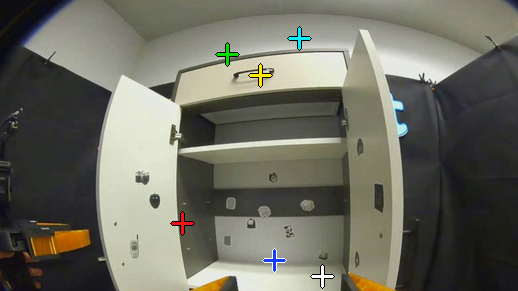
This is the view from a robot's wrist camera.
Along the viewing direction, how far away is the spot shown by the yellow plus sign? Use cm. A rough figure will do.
54 centimetres
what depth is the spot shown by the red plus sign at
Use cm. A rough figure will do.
54 centimetres
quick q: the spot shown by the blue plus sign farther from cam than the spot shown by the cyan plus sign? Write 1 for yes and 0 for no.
0
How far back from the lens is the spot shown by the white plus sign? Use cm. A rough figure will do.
52 centimetres
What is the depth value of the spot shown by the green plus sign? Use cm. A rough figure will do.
126 centimetres
